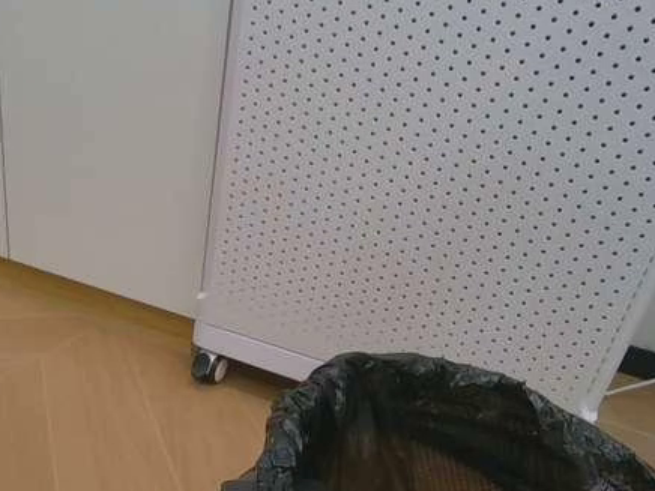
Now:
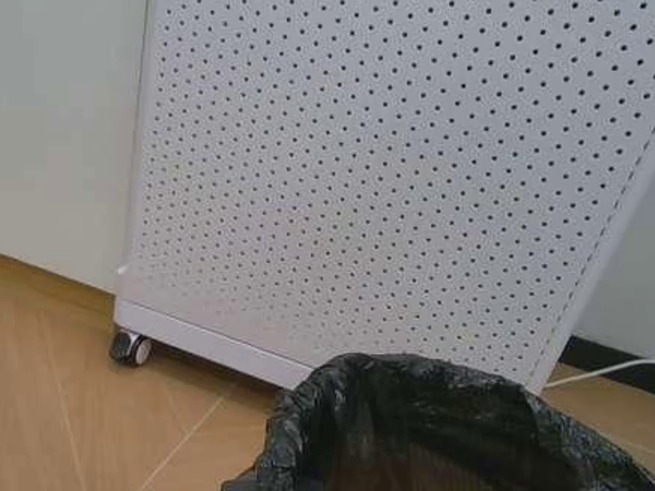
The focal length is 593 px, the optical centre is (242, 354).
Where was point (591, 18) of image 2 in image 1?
[638, 58]
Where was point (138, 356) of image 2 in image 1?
[217, 374]
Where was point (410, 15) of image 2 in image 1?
[469, 63]
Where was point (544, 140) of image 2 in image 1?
[597, 167]
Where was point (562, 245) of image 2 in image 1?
[618, 262]
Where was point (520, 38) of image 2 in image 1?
[572, 78]
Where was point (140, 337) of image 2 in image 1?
[218, 356]
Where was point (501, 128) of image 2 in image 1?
[556, 158]
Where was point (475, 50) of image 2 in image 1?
[530, 90]
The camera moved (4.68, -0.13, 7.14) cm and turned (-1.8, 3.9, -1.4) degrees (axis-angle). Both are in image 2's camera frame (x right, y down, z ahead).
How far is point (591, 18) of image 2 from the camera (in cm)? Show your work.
Same point in image 1: (638, 58)
Lens distortion: small
Corrected for the turn = (638, 58) rotated by (1.8, -3.9, 1.4) degrees = (595, 57)
Disparity in y = 57 - 18 = 39 px
Pixels from centre = 57 - 354 = -297 px
Depth = (focal length * move down - pixels from centre * move ahead) / disparity = (593 * (-0.13) - (-297) * 7.14) / 39 = (-77.09 - (-2120.58)) / 39 = 2043.49 / 39 = 52.4 cm
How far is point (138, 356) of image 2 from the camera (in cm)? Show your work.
Same point in image 1: (217, 374)
Lens distortion: small
Corrected for the turn = (217, 374) rotated by (1.8, -3.9, 1.4) degrees = (176, 354)
Disparity in x = 176 - 138 = 38 px
Pixels from centre = 176 - 242 = -66 px
Depth = (focal length * move right - pixels from centre * move ahead) / disparity = (593 * 4.68 - (-66) * 7.14) / 38 = (2775.24 - (-471.24)) / 38 = 3246.48 / 38 = 85.4 cm
